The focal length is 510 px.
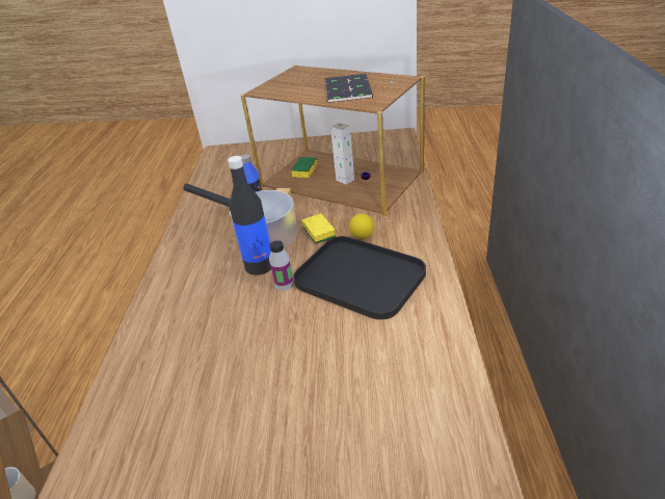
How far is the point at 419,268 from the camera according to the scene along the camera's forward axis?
122.2cm

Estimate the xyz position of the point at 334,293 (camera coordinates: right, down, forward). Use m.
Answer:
(0.004, 0.102, 1.180)

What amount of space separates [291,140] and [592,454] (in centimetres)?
136.7

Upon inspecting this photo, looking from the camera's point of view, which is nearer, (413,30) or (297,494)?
(297,494)

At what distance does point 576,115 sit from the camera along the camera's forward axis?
4.039 ft

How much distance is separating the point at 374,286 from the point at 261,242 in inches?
11.39

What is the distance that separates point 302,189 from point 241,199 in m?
0.448

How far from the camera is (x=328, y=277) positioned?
1230 millimetres

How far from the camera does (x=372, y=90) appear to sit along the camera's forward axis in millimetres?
1376

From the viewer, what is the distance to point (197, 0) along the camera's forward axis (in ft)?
5.340

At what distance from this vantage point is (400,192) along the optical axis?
1506 mm

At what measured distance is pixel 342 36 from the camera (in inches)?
66.56

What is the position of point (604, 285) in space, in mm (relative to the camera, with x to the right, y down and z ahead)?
(614, 81, 1151)

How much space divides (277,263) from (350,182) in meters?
0.520

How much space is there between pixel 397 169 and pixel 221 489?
1090 mm

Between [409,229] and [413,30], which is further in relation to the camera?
[413,30]

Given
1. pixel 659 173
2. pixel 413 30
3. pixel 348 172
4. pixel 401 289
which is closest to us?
pixel 659 173

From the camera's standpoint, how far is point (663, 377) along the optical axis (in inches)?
37.08

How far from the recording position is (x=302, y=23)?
5.467 feet

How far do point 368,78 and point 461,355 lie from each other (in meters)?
0.849

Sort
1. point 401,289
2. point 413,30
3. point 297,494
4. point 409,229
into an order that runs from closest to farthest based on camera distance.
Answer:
point 297,494 → point 401,289 → point 409,229 → point 413,30

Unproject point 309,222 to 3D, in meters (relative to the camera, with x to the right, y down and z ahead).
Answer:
(-0.064, -0.072, 1.384)

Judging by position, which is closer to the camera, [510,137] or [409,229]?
[409,229]
